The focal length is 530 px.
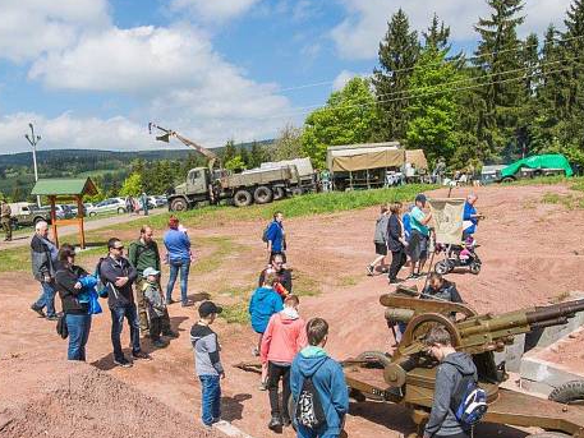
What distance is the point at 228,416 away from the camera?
7070 millimetres

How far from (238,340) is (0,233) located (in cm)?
2391

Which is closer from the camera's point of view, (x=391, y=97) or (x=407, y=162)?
(x=407, y=162)

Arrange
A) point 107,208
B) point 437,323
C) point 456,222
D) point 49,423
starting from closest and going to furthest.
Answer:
point 49,423, point 437,323, point 456,222, point 107,208

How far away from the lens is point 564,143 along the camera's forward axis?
3802 cm

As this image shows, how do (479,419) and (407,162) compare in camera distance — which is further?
(407,162)

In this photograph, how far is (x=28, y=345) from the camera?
8.71 metres

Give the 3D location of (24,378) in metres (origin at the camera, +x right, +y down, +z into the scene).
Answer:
(-2.51, 1.51, 5.00)

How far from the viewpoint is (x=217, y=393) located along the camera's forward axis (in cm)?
610

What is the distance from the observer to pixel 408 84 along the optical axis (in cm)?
4936

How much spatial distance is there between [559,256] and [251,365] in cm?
970

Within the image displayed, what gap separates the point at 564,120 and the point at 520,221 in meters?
23.2

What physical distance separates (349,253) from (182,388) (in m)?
10.1

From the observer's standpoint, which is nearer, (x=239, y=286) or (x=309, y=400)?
(x=309, y=400)

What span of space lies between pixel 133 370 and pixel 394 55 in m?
47.5

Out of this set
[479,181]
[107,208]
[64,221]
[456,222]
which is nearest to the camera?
[456,222]

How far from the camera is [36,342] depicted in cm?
892

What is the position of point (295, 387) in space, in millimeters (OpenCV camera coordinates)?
(38, 1580, 4850)

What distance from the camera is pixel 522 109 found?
44.4 m

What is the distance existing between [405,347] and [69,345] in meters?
4.45

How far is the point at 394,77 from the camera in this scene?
5040 centimetres

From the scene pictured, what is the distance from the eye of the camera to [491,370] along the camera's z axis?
19.9 ft

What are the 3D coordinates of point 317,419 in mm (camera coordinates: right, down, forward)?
(239, 1863, 4782)
